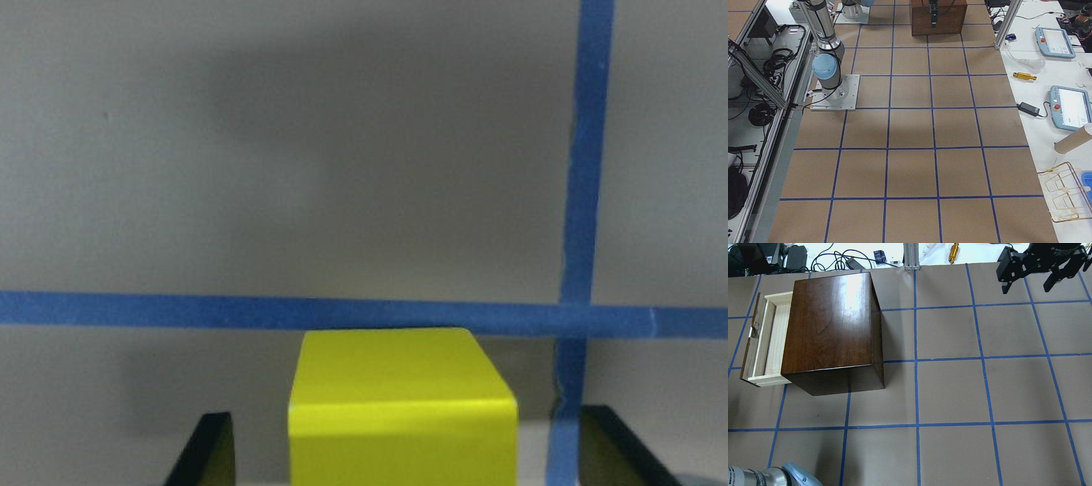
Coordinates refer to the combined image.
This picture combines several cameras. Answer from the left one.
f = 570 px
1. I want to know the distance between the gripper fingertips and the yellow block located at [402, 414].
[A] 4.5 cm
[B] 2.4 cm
[A] 4.5 cm
